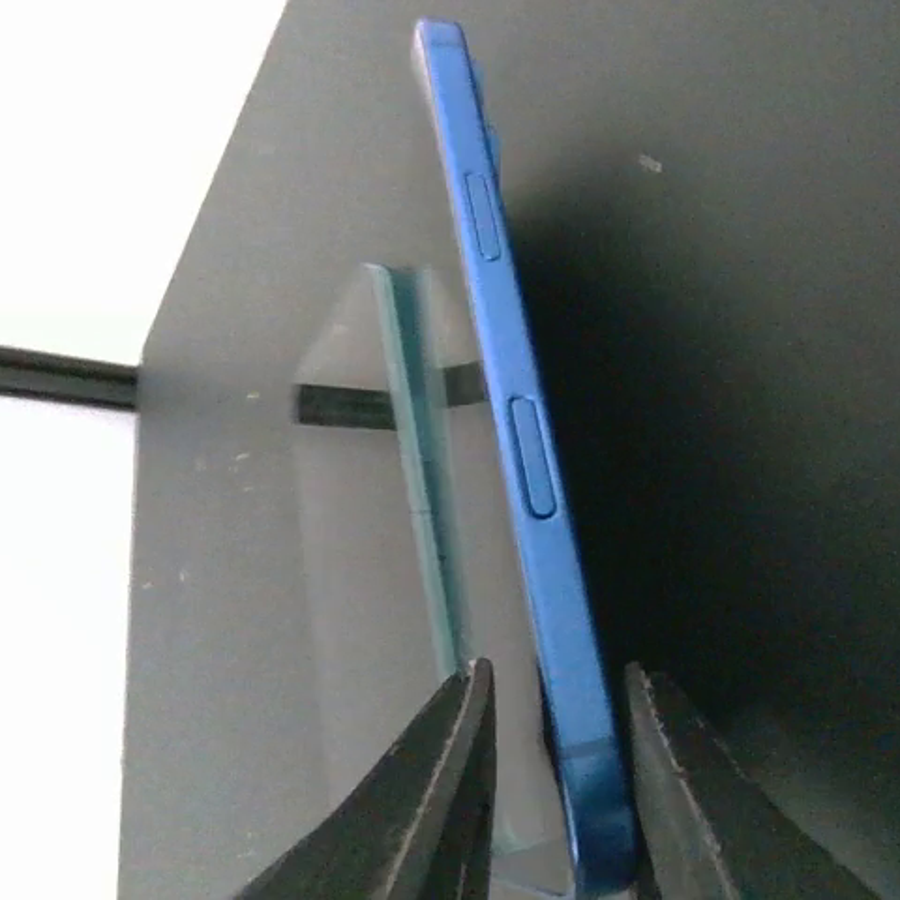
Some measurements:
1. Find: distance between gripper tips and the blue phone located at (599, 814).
approximately 0.7 in
